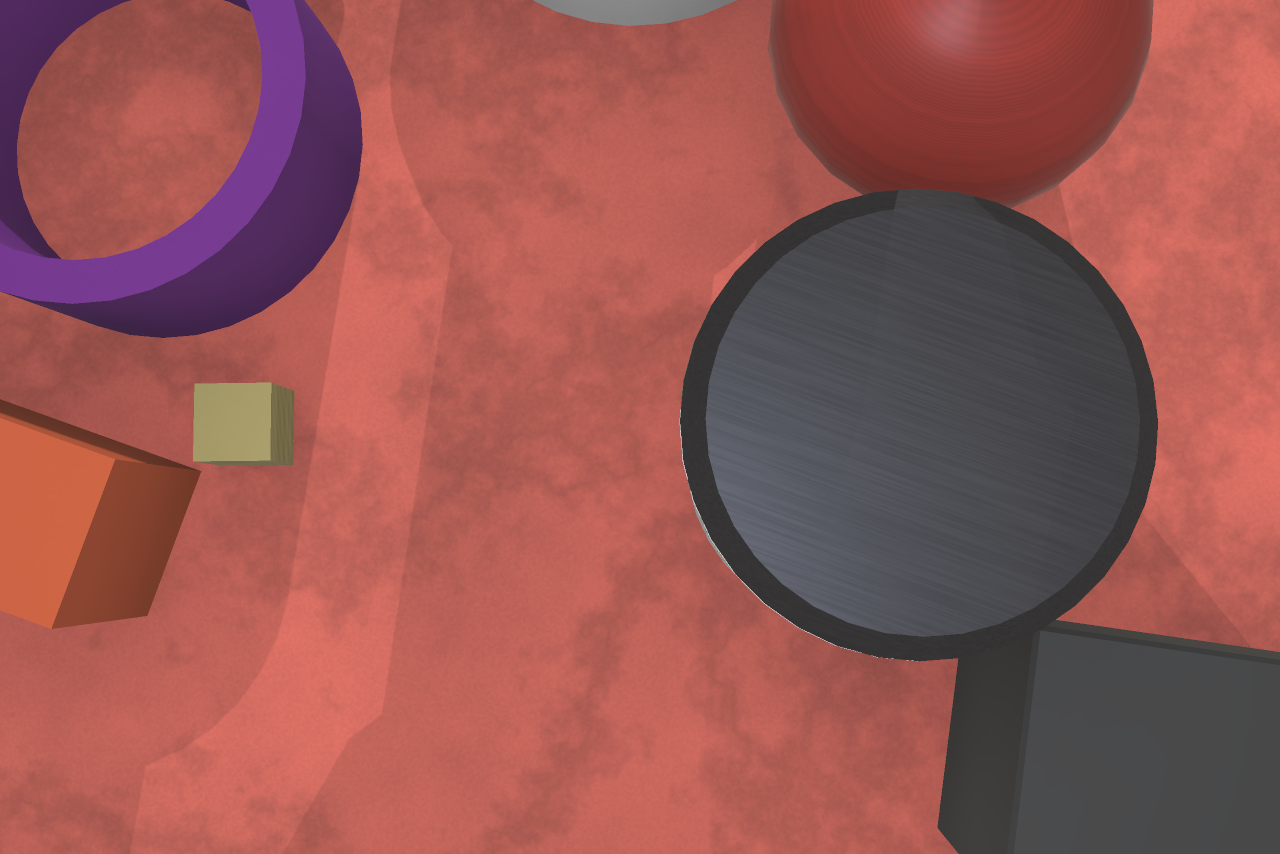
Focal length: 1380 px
Is the can at <918, 425> nearer the camera than the block at <243, 424> is?
Answer:
Yes.
What's the distance from my viewpoint to pixel <957, 707>?
Answer:
0.308m.
Calculate the distance from the block at <243, 424> to the can at <918, 425>.
Answer:
0.165m.
Can you see whether pixel <803, 22> or pixel <784, 313> is farther from the camera?
Answer:
Pixel <803, 22>.
For my depth test, please say which of pixel <1273, 778> and pixel <114, 245> is the farther object.
Answer:
Pixel <114, 245>.
What depth does the camera see pixel <957, 35> at?
Answer:
0.256m.
how far is it pixel <784, 313> to pixel <957, 35>
Answer:
0.079m.
Camera-to-pixel <978, 319> range?
Answer:
0.212m.
